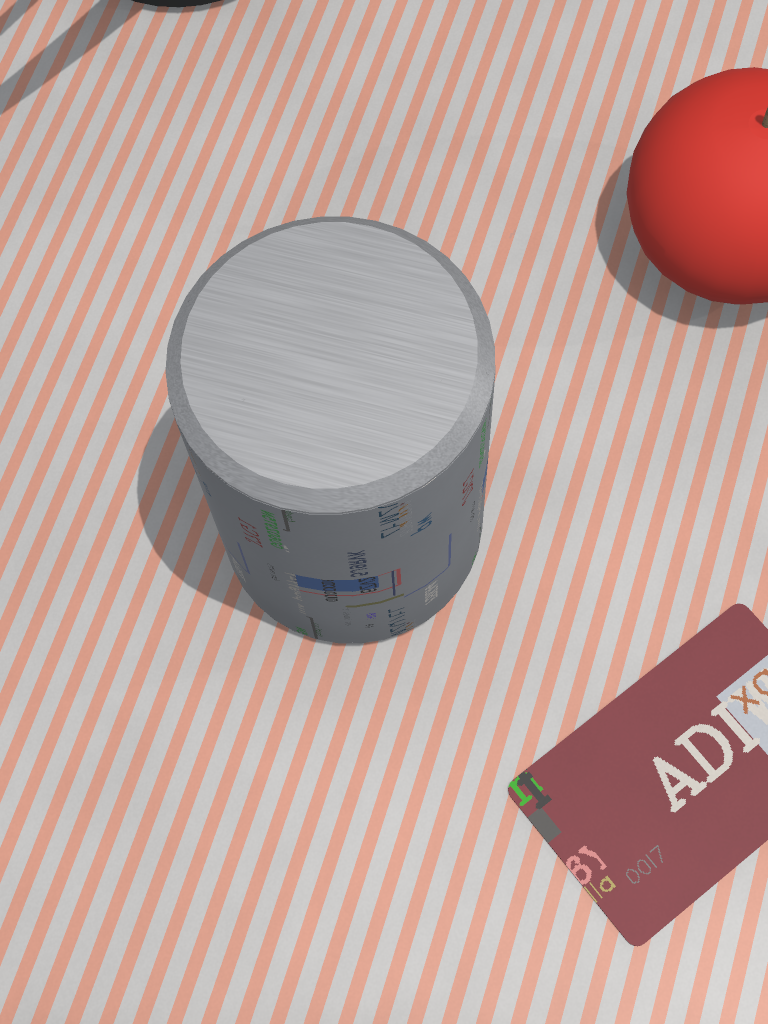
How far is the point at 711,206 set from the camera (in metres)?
0.411

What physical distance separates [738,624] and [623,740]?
0.154 ft

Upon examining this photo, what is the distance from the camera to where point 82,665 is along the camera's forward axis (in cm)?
42.5

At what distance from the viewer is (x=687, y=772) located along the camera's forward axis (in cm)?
40.8

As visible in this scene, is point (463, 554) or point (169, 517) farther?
point (169, 517)

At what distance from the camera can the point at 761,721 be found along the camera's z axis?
412 mm

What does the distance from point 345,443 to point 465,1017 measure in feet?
0.525

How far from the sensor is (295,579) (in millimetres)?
373

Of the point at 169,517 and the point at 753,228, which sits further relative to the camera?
the point at 169,517

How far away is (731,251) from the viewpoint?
0.415m

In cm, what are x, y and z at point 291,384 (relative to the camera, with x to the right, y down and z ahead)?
(-2.0, -2.8, 33.2)

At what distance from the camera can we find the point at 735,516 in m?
0.435

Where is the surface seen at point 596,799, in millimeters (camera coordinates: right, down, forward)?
(57, 77, 406)

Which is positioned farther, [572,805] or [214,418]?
[572,805]

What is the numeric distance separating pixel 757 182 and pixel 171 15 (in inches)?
8.35

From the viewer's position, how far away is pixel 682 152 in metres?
0.414

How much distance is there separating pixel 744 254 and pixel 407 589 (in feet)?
0.435
